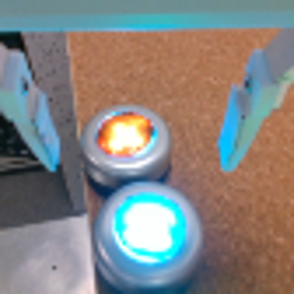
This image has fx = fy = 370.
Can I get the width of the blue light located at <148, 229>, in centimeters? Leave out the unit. 4.2
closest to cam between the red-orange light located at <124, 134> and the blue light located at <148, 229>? blue light
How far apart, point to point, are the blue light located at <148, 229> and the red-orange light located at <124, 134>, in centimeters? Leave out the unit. 7.5
